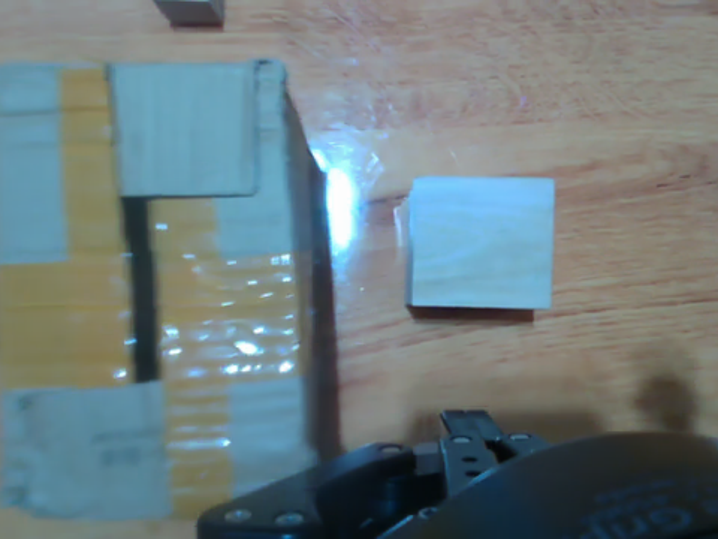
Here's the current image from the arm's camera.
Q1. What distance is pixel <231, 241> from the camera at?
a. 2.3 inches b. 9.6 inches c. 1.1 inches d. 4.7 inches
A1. b

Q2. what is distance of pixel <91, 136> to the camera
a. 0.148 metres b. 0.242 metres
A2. b

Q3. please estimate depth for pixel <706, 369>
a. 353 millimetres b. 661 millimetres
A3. a

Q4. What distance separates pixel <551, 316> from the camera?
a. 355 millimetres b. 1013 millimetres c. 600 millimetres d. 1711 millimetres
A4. a

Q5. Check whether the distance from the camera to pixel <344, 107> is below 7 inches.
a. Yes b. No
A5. b

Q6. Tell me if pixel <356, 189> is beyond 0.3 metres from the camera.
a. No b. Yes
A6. b

